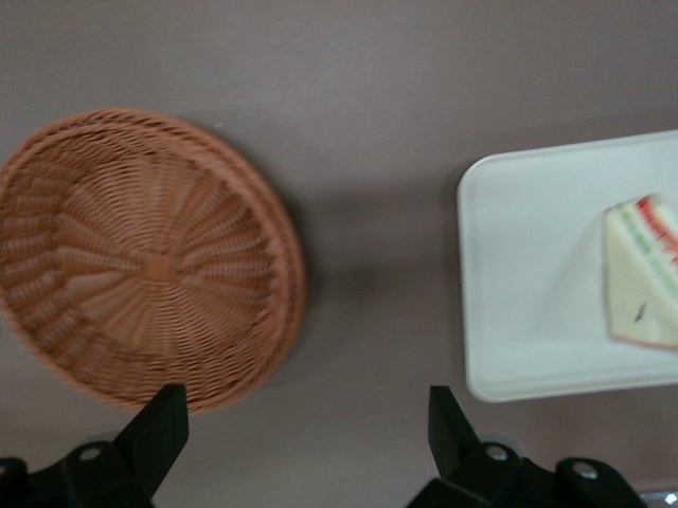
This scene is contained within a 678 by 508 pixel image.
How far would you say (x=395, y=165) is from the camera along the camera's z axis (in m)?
0.389

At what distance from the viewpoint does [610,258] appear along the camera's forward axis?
409mm

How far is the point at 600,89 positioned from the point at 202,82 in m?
0.356

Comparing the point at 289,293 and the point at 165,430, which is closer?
the point at 165,430

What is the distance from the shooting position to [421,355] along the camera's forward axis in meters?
0.449

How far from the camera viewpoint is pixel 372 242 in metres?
0.411

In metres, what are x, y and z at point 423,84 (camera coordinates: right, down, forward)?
(0.073, -0.157, 0.367)

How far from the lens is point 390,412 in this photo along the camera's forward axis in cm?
47.2

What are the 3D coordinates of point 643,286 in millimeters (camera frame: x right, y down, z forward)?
(308, 27, 416)

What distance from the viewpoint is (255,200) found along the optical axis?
338 millimetres

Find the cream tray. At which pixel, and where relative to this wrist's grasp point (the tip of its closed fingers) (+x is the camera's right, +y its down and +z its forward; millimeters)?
[519, 275], offset (193, -36, 254)

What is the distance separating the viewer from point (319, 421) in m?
0.478

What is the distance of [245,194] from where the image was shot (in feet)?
1.107

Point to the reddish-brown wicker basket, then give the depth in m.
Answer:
(139, 266), 0.413 m

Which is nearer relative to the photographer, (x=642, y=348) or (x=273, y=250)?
(x=273, y=250)

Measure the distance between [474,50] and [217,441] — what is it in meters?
0.499

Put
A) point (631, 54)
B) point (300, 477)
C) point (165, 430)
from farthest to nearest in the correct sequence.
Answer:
point (300, 477), point (631, 54), point (165, 430)

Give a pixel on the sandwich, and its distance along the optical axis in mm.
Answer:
(643, 272), 412 mm

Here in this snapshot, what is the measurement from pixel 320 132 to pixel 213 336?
0.235 metres

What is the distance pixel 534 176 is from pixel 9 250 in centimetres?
49.4
